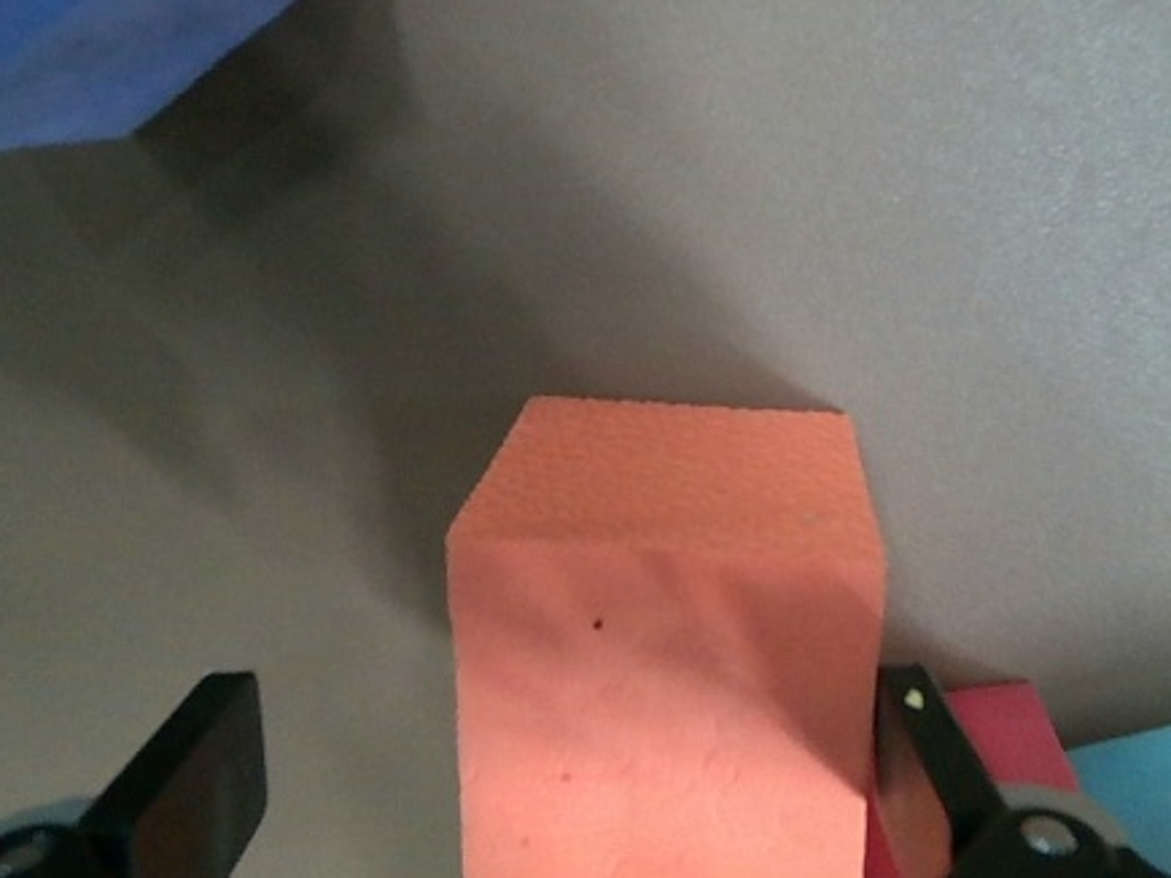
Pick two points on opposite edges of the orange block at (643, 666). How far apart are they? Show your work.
Real size ≈ 5.6 cm
Endpoints: (455, 657), (874, 679)
Apparent size = √((874 − 455)² + (679 − 657)²) = 420 px
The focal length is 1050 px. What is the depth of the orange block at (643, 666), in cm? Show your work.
Distance from the camera = focal length × real size ÷ apparent size = 1050 × 5.6 ÷ 420 = 14.0 cm
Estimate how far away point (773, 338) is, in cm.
18.7
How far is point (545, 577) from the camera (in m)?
0.138
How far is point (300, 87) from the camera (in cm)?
18.6
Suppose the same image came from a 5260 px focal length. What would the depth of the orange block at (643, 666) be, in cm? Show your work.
Distance from the camera = focal length × real size ÷ apparent size = 5260 × 5.6 ÷ 420 = 70.1 cm
